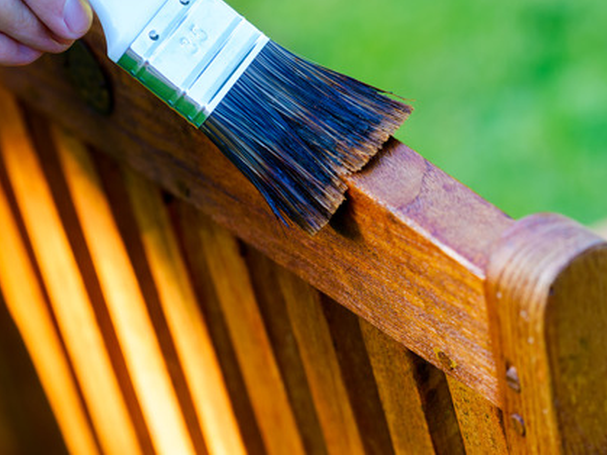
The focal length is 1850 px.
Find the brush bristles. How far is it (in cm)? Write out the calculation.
Position in the image: (302, 132)
Opposite edges: (212, 113), (378, 148)
Span in pixels = sqrt((378 - 212)^2 + (148 - 113)^2) = 170 px
Physical span ≈ 5.1 cm
Depth = focal length * physical span / span in pixels = 1850 * 5.1 / 170 = 55.5 cm
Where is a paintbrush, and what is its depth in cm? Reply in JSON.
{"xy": [235, 81], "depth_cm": 54.9}
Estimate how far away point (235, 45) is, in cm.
55.0
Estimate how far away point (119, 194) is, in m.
0.703
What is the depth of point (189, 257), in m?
0.668
